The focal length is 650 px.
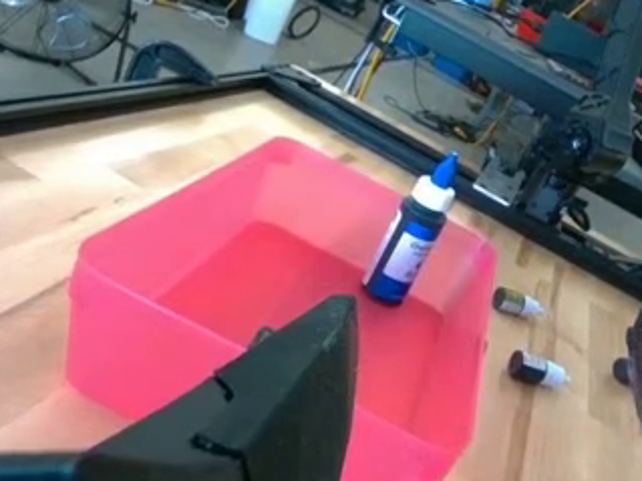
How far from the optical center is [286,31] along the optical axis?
3351mm

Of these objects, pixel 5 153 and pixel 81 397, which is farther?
pixel 5 153

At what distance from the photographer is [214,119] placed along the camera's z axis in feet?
1.951

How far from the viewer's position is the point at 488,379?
42.3 centimetres

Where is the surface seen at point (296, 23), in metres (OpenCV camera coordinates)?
(-0.119, -1.172, 3.544)

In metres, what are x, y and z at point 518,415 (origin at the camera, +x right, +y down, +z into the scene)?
(0.125, 0.111, 0.403)

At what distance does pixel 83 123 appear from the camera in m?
0.502

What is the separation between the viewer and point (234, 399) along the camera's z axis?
71 mm

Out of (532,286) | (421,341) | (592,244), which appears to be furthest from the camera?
(592,244)

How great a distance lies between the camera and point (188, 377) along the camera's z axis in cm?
28.0

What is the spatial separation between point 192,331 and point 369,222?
0.219 metres

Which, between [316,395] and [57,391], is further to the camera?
[57,391]

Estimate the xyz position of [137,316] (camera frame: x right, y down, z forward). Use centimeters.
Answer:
(-7.1, 3.0, 27.7)

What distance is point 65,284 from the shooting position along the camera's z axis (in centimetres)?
35.8

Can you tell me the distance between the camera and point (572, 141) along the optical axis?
650mm

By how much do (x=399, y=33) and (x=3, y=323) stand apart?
0.771 meters

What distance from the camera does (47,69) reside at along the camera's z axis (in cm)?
222.5

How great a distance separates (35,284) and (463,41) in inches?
27.70

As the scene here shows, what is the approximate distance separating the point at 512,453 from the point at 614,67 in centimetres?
43.4

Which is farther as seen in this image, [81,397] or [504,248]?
[504,248]

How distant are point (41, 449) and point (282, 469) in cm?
23.8

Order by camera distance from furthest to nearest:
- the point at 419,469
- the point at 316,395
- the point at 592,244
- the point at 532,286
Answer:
1. the point at 592,244
2. the point at 532,286
3. the point at 419,469
4. the point at 316,395

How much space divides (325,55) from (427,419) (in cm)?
316.6
